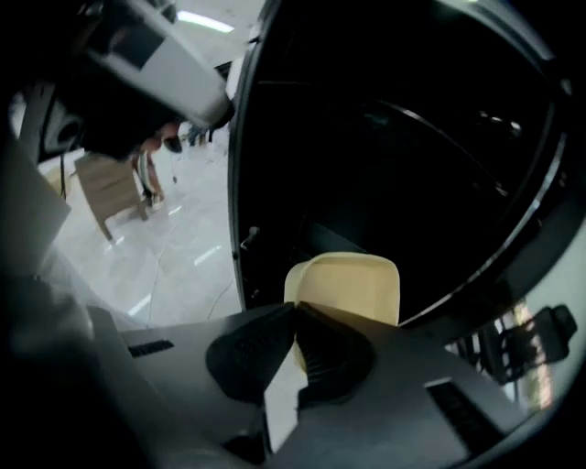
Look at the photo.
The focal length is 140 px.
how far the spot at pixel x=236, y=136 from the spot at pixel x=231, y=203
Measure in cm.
11.9
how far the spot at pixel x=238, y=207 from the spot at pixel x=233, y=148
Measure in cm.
10.1
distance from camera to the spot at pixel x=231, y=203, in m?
0.242
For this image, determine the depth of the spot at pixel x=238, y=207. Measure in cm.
24.1
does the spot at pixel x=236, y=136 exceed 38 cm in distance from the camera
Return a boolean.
False
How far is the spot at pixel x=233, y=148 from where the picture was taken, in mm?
180
